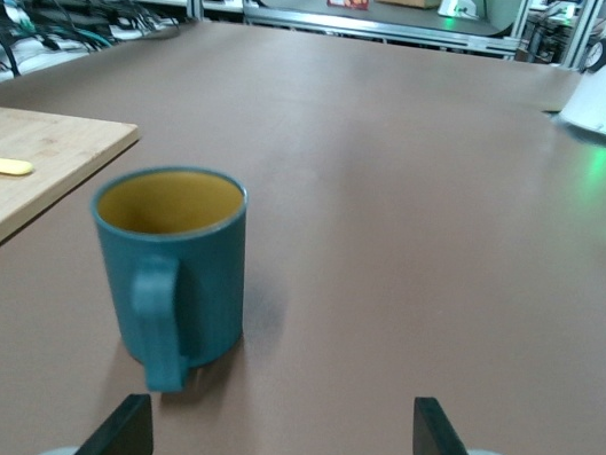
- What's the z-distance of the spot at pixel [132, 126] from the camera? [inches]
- 21.4 in
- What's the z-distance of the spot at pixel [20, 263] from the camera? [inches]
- 12.9 in
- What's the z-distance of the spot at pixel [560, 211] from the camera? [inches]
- 19.1 in
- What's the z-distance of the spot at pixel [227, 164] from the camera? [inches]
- 20.1 in
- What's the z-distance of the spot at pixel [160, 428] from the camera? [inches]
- 8.9 in
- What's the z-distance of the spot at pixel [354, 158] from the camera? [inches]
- 22.1 in
